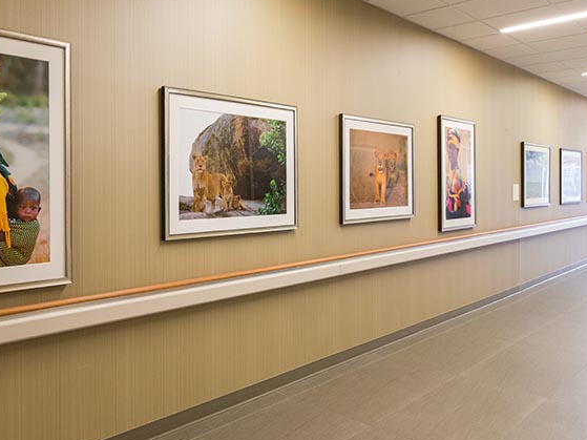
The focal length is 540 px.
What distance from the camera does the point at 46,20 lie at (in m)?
2.60

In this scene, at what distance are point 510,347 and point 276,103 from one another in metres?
3.27

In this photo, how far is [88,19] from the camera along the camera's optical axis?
2792 mm

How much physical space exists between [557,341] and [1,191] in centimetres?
519

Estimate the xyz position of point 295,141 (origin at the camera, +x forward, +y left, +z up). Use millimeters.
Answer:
(4148, -9, 608)

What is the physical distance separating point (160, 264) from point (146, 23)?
145 centimetres

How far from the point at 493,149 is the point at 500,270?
1576 mm

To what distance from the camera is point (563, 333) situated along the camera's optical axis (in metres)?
5.92

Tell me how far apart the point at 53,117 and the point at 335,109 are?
8.42 feet

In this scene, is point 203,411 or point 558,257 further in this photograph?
point 558,257

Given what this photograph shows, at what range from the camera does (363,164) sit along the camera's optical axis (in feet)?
16.1

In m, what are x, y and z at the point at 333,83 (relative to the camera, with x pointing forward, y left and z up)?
(4.56, -0.33, 1.15)

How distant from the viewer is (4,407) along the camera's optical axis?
8.42 feet

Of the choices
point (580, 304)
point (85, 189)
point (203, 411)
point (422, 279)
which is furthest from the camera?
point (580, 304)

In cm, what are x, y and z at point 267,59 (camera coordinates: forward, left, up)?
(391, 20, 118)

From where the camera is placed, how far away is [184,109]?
3.32 m

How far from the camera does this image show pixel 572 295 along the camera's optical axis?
7.84 meters

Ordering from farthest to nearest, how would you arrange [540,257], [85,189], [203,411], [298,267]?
[540,257], [298,267], [203,411], [85,189]

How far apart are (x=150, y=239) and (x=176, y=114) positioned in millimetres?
791

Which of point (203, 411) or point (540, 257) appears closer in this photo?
point (203, 411)

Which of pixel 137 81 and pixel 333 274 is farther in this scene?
pixel 333 274

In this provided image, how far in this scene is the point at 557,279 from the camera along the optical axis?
9052 millimetres

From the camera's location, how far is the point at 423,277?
586cm
